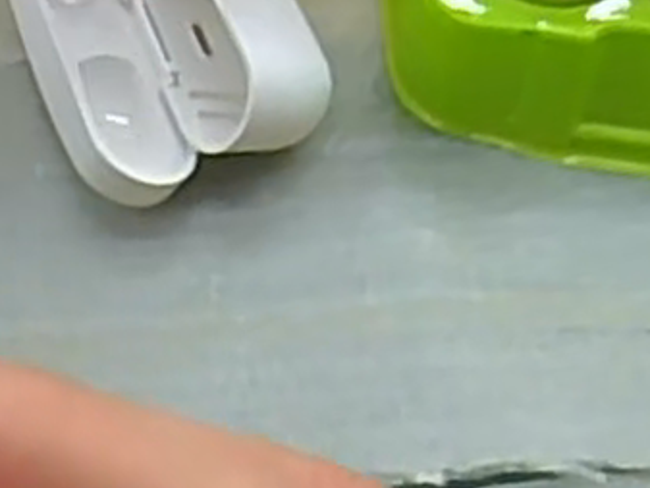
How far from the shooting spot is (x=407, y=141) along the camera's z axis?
0.289 metres

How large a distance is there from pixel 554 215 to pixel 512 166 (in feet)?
0.044

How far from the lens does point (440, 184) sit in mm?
285

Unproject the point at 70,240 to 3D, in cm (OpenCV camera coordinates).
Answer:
(-5.0, -0.1, 27.6)

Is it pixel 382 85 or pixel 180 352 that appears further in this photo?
pixel 382 85

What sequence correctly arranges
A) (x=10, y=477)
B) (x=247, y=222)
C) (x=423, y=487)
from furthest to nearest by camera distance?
(x=247, y=222), (x=423, y=487), (x=10, y=477)

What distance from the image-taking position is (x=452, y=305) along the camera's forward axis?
269 mm

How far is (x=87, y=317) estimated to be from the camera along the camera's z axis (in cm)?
26.8

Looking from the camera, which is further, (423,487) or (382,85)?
(382,85)

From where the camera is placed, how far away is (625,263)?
0.917ft

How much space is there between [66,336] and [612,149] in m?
0.115

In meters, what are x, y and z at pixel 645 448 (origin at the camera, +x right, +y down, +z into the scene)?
(0.056, 0.036, 0.260)

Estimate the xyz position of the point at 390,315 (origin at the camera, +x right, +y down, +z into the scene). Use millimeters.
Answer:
(12, 13, 267)

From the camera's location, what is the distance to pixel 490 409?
258 mm

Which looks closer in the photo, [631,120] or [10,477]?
[10,477]

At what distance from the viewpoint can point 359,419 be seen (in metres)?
0.257

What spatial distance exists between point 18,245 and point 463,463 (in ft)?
0.311

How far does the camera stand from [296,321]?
267 mm

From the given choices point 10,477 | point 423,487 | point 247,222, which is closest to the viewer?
point 10,477

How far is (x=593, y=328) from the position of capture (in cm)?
27.1

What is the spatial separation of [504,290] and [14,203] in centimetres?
9.7

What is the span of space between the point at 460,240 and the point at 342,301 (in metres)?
0.027

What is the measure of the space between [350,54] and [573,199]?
0.055m
